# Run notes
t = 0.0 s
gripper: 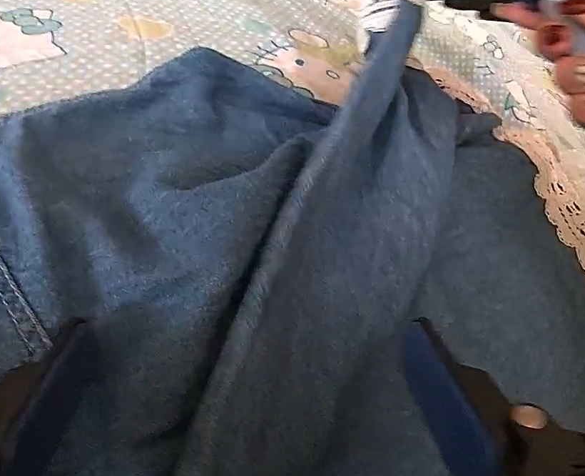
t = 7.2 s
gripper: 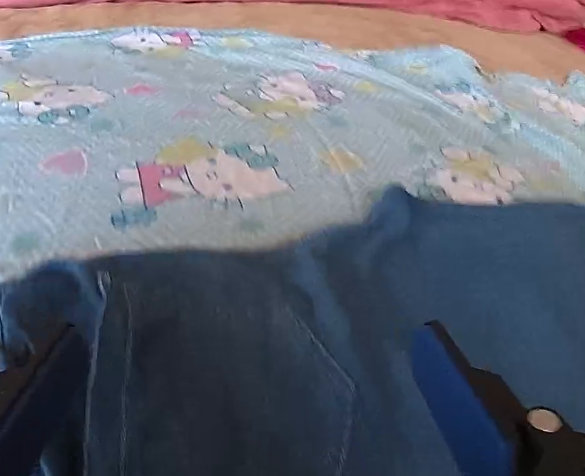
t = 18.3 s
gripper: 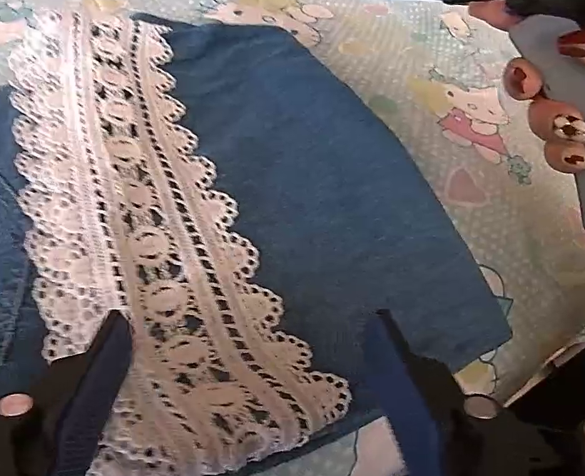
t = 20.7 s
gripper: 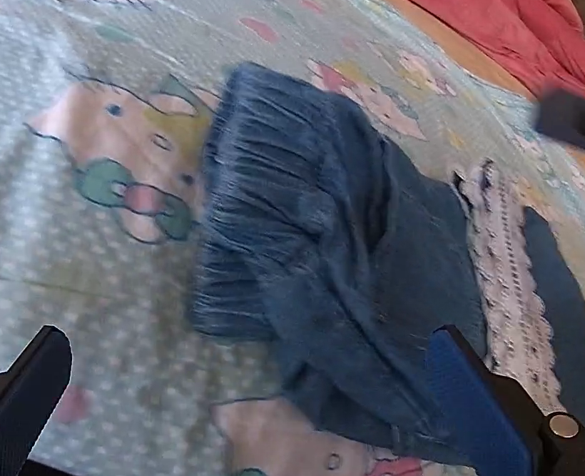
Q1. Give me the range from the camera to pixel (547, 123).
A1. I'd estimate 139 millimetres.

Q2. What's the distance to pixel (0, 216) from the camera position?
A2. Close to 134 millimetres.

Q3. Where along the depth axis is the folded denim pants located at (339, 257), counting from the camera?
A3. Maybe 150 millimetres.

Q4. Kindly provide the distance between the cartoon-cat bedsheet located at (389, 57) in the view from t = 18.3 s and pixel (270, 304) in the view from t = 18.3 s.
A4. Just about 243 millimetres.

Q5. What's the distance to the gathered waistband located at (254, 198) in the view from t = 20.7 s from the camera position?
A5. 141 millimetres.

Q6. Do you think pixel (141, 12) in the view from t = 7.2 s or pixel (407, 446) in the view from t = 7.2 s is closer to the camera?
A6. Pixel (407, 446) in the view from t = 7.2 s is in front.

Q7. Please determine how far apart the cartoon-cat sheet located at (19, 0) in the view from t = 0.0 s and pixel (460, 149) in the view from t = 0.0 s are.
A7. Around 290 millimetres.

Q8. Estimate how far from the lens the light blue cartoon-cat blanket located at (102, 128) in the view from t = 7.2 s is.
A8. Approximately 334 millimetres.

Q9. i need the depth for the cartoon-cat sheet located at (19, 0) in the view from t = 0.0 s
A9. Around 210 millimetres.

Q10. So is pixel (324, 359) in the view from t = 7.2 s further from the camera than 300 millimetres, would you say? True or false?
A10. False.

